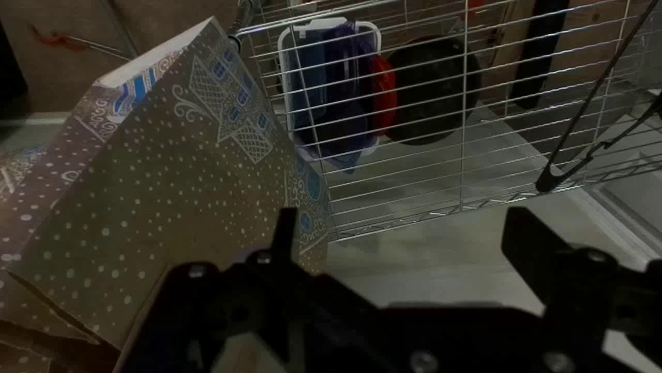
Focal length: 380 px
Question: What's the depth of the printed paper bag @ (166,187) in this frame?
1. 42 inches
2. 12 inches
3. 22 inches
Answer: 2. 12 inches

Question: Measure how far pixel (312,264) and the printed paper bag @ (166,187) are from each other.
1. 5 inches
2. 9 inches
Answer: 2. 9 inches

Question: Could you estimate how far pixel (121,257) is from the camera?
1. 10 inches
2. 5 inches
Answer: 1. 10 inches

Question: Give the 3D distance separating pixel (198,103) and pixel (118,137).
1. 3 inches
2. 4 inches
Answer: 2. 4 inches

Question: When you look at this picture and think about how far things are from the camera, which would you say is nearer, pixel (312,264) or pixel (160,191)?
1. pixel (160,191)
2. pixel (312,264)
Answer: 1. pixel (160,191)

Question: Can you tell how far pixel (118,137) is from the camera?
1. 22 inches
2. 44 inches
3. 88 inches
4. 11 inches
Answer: 4. 11 inches

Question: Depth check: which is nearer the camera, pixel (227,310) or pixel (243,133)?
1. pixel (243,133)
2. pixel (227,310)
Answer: 2. pixel (227,310)

